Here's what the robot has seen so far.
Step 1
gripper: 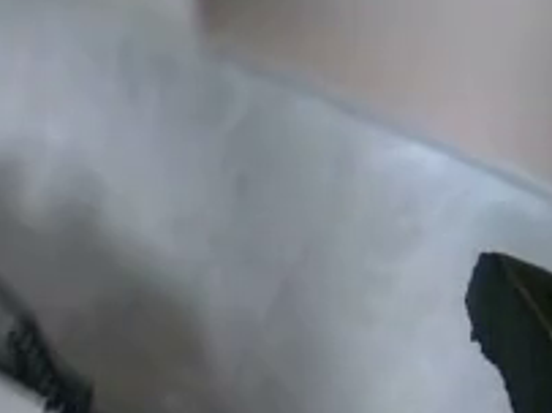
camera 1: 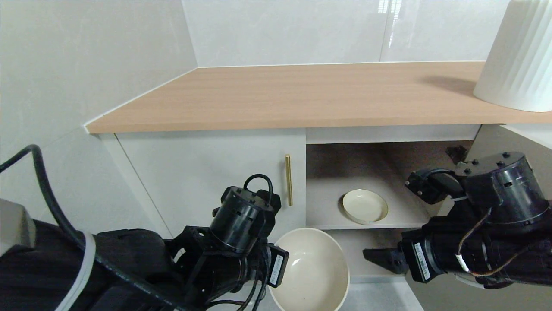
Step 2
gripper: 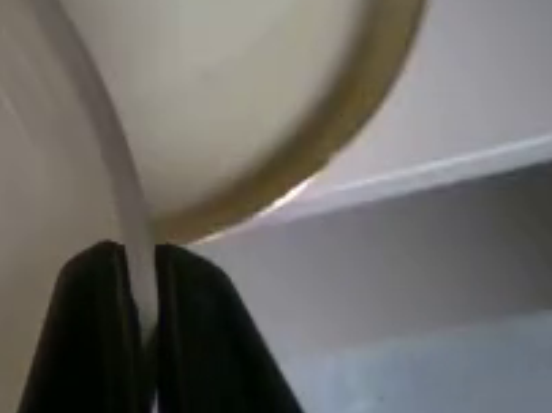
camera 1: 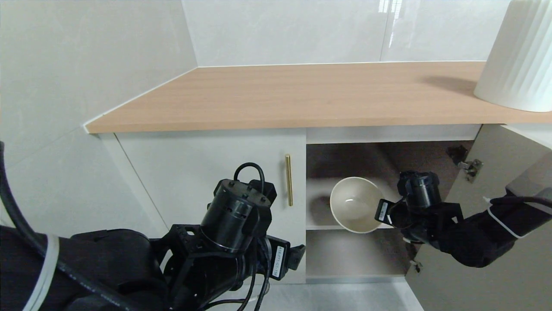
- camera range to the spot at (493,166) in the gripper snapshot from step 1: 699 mm.
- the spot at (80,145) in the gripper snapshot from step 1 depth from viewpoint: 802 mm.
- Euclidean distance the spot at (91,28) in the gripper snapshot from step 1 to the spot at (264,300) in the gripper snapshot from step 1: 294 mm.
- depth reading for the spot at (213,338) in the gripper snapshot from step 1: 773 mm.
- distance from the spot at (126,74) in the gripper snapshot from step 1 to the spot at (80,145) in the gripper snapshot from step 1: 76 mm.
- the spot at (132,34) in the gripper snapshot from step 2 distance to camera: 306 mm.
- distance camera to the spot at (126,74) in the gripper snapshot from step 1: 813 mm.
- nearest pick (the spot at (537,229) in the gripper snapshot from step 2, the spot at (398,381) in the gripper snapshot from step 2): The spot at (537,229) in the gripper snapshot from step 2.
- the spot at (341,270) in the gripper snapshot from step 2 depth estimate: 557 mm.
